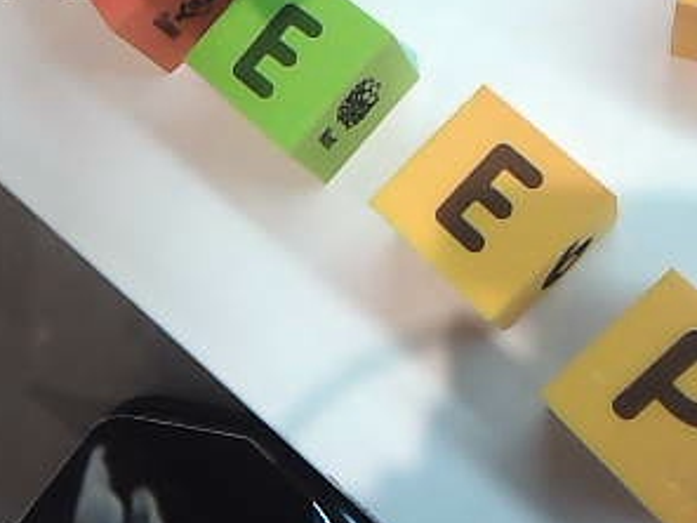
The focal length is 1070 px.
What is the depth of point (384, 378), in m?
0.356
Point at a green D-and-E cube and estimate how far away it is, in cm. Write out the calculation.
Pixel: (295, 55)
Edges: (235, 2), (375, 124)
Span in the image = √((375 - 235)² + (124 - 2)²) = 186 px
Actual span ≈ 6.4 cm
Distance from the camera = focal length × actual span / span in the image = 1070 × 6.4 / 186 = 36.8 cm
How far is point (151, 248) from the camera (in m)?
0.397
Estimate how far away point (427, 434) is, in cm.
34.7
